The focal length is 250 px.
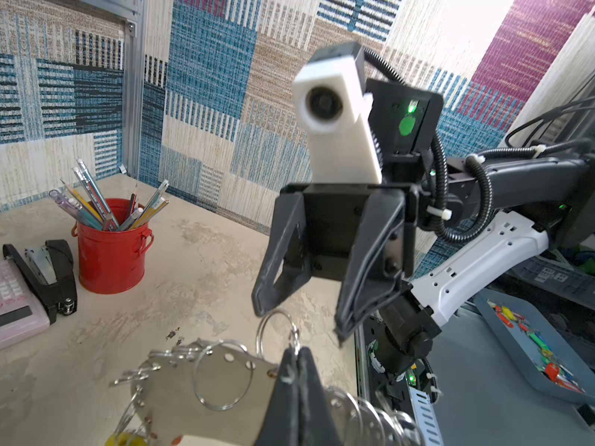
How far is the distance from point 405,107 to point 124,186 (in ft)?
2.335

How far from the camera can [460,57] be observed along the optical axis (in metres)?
0.524

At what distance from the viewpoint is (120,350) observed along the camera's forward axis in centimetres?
34.5

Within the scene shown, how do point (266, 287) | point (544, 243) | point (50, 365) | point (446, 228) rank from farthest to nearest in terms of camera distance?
point (544, 243) → point (50, 365) → point (446, 228) → point (266, 287)

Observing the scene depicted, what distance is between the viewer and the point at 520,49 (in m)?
0.506

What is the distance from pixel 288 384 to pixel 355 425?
0.058 m

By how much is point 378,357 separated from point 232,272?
32.3cm

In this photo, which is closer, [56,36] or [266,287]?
[266,287]

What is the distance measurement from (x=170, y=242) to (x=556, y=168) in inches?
25.64

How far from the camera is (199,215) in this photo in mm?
670

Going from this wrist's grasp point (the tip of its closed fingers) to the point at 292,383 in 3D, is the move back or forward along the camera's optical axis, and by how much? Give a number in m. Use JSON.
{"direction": "back", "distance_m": 0.020}

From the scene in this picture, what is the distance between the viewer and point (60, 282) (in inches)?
14.32

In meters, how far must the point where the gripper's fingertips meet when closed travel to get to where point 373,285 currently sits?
0.085

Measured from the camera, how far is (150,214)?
37.5 cm

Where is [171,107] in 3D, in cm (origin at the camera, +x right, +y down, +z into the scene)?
(-34.4, -29.6, 67.1)

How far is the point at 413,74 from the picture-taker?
0.549m

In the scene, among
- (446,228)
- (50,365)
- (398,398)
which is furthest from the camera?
(398,398)

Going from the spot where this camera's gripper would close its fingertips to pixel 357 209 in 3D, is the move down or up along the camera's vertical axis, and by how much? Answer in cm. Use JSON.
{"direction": "up", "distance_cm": 5.7}

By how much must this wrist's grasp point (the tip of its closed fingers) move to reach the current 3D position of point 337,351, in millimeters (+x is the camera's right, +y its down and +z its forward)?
(74, 173, 372)

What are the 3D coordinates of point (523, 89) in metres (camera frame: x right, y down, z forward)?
(0.486, -0.270, 0.533)

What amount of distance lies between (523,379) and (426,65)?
69.5 centimetres

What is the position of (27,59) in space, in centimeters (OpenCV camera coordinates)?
(-48.8, -27.6, 43.7)

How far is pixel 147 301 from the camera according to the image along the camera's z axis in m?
0.418

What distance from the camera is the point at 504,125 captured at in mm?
565

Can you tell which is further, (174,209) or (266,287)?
(174,209)

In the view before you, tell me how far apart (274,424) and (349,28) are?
2.151 ft

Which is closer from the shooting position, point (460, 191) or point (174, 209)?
point (460, 191)
